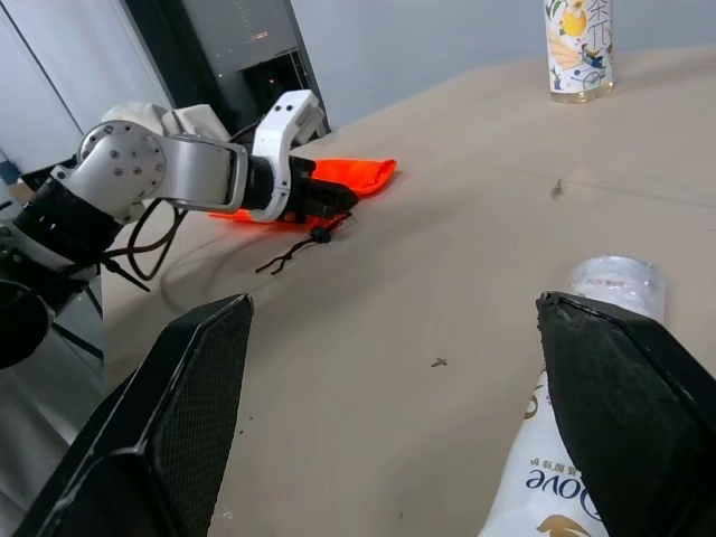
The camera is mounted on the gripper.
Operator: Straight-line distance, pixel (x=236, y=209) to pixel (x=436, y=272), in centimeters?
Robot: Looks like 17.3 cm.
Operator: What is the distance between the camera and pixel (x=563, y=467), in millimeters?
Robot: About 149 mm.
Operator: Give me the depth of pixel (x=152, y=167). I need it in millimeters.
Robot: I'd say 323 mm.
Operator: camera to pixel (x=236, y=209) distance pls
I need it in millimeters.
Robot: Around 364 mm.
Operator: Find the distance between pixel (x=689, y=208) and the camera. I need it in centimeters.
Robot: Its depth is about 28.7 cm.
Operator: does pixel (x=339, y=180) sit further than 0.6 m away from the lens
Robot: No.
